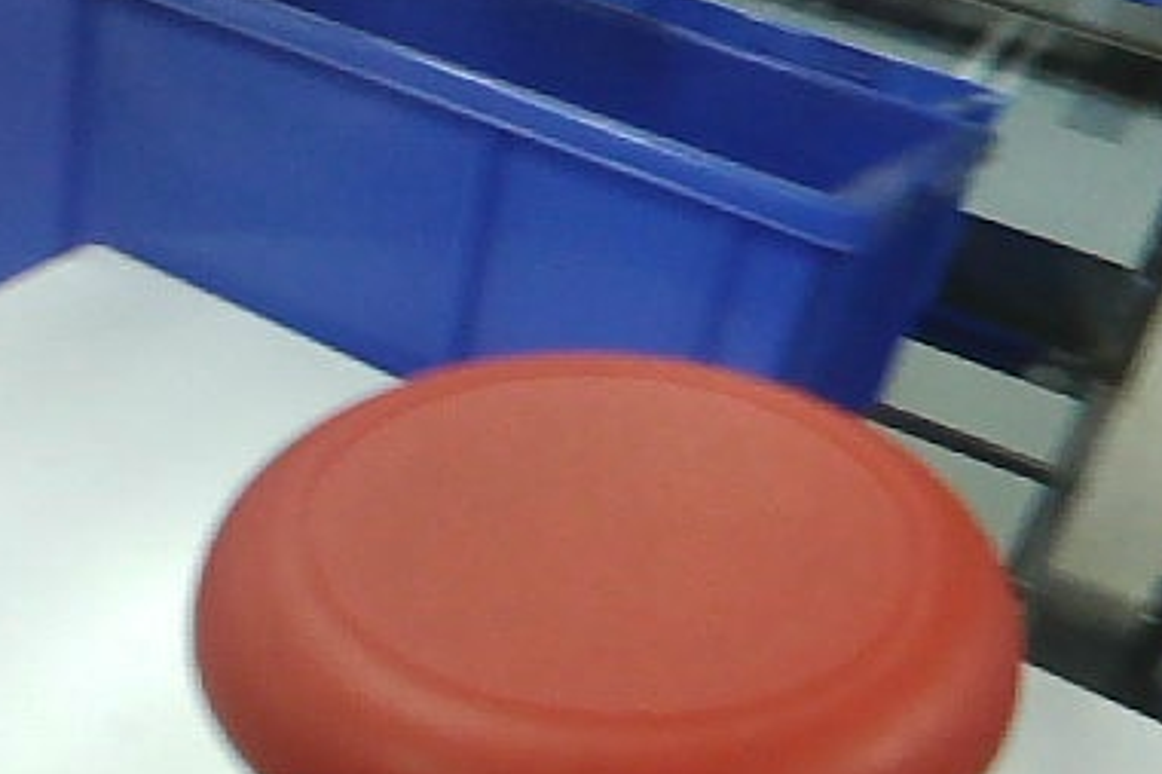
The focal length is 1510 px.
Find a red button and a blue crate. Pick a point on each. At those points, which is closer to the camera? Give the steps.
Red button: pixel (582, 631), depth ≈ 7.7 cm
Blue crate: pixel (432, 157), depth ≈ 57.4 cm
Compare the depths: 7.7 < 57.4
Answer: red button
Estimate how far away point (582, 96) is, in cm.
87.5
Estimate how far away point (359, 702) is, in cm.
7.3
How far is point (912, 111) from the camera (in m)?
0.81
